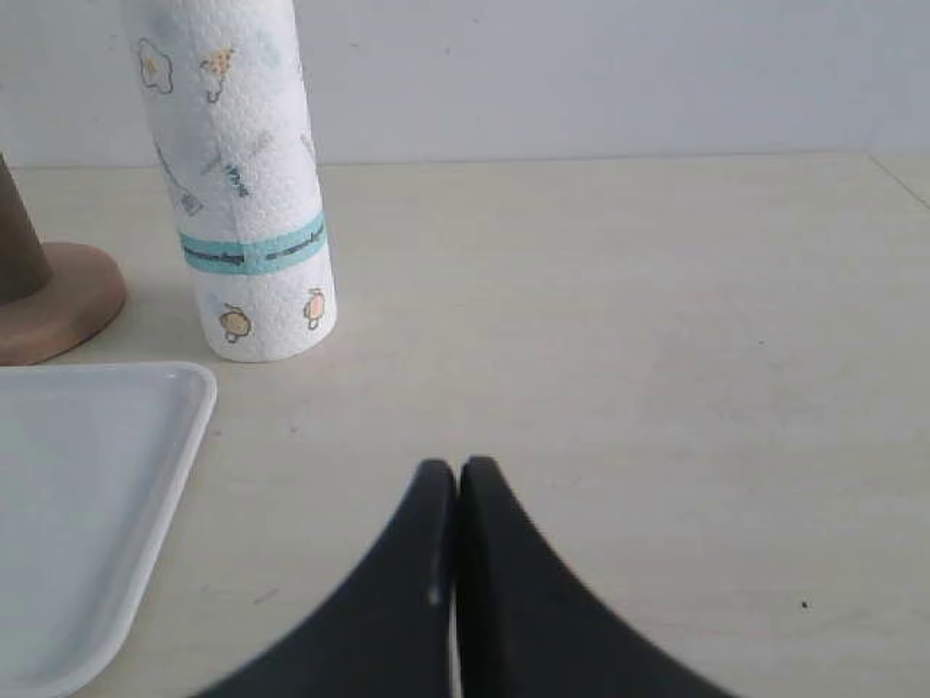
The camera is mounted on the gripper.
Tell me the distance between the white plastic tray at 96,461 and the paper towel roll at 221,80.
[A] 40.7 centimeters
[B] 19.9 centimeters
B
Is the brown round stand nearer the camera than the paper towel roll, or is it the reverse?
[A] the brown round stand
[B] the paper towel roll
B
